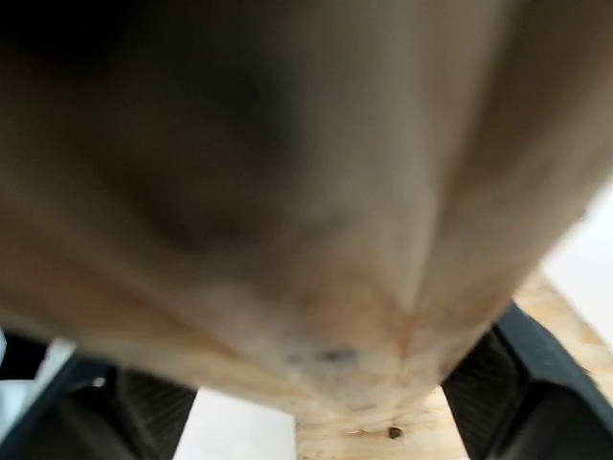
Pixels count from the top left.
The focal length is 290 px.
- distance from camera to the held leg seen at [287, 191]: 53 millimetres
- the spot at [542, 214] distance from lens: 54 millimetres
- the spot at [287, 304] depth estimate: 62 millimetres
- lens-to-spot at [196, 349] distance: 61 millimetres
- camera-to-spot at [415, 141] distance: 50 millimetres
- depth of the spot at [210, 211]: 53 millimetres
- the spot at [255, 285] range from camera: 59 millimetres
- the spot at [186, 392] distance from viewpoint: 63 millimetres
